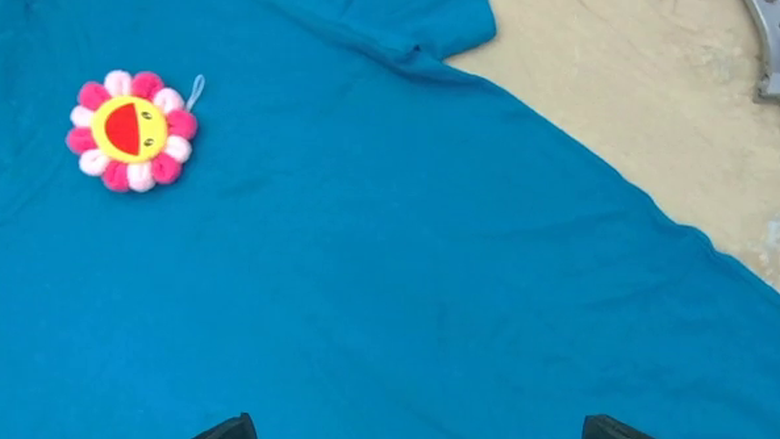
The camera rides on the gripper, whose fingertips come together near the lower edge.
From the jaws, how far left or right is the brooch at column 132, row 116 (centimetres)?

17 centimetres to the left.

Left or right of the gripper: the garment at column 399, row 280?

Left.

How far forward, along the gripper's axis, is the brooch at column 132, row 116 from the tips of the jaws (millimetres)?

About 224 millimetres.

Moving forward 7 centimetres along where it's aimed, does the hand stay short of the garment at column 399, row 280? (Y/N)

Y.

